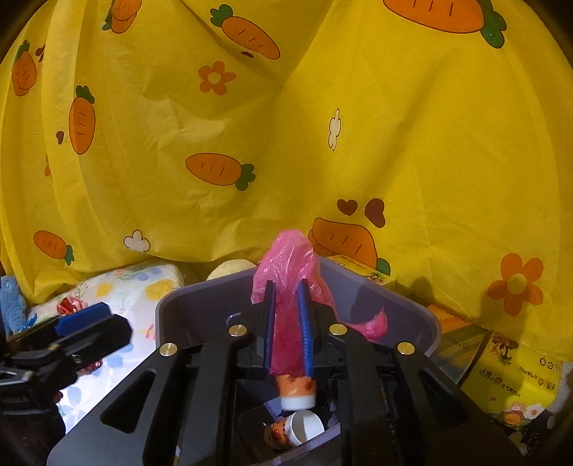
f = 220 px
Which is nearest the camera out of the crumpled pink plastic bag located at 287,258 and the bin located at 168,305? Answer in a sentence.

Comparing the crumpled pink plastic bag located at 287,258 with the bin located at 168,305, the nearer to the camera is the crumpled pink plastic bag.

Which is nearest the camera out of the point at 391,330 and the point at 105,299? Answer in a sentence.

Comparing the point at 391,330 with the point at 105,299, the nearer to the camera is the point at 391,330.

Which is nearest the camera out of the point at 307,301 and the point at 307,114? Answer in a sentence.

Comparing the point at 307,301 with the point at 307,114, the nearer to the camera is the point at 307,301.

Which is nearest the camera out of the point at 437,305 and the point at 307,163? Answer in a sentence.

Comparing the point at 437,305 with the point at 307,163, the nearer to the camera is the point at 437,305.

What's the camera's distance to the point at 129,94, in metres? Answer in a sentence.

The photo places the point at 129,94 at a depth of 0.362 metres.

